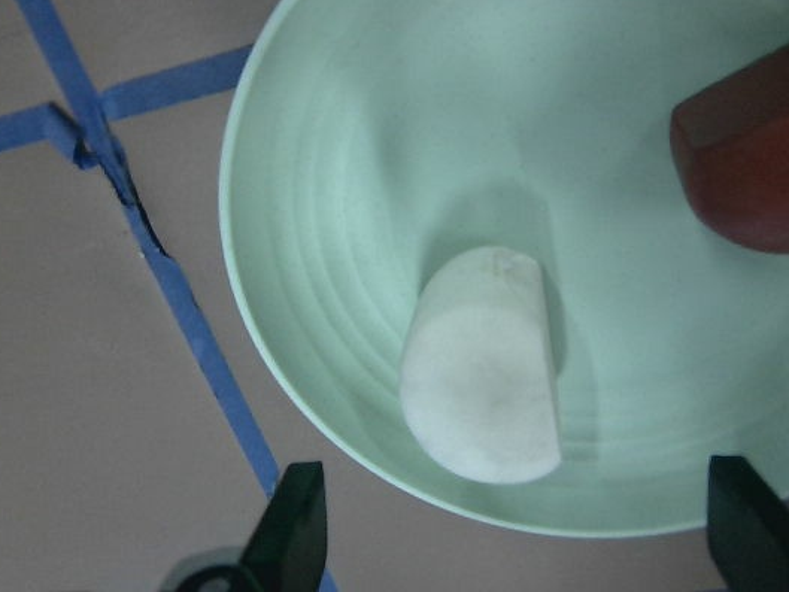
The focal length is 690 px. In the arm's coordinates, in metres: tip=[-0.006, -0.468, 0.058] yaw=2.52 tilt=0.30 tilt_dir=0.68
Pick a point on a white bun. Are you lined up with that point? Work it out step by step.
White bun: at (482, 366)
Where the gripper would land: (513, 418)
Gap right in the image ≈ -0.008 m
Gap up in the image ≈ 0.015 m
Image right, in the arm's axes = (cos(yaw), sin(yaw)) = (cos(2.52), sin(2.52)) = (-0.813, 0.582)
Image up, in the arm's axes = (-sin(yaw), cos(yaw)) = (-0.582, -0.813)
Move = gap right × image right + gap up × image up = -0.008 × (-0.813, 0.582) + 0.015 × (-0.582, -0.813) = (-0.002, -0.017) m
Target = tip + move = (-0.006, -0.468) + (-0.002, -0.017) = (-0.008, -0.485) m
Length of the move = √((-0.002)² + (-0.017)²) = 0.017 m
Lined up (within 0.02 m)? 0.017 < 0.02, so yes
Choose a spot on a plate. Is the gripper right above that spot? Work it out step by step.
Plate: at (427, 55)
Where the gripper would land: (513, 418)
Gap right in the image ≈ -0.024 m
Gap up in the image ≈ 0.089 m
Image right, in the arm's axes = (cos(yaw), sin(yaw)) = (cos(2.52), sin(2.52)) = (-0.813, 0.582)
Image up, in the arm's axes = (-sin(yaw), cos(yaw)) = (-0.582, -0.813)
Move = gap right × image right + gap up × image up = -0.024 × (-0.813, 0.582) + 0.089 × (-0.582, -0.813) = (-0.032, -0.086) m
Target = tip + move = (-0.006, -0.468) + (-0.032, -0.086) = (-0.038, -0.554) m
Length of the move = √((-0.032)² + (-0.086)²) = 0.092 m
Lined up (within 0.02 m)? 0.092 ≥ 0.02, so no
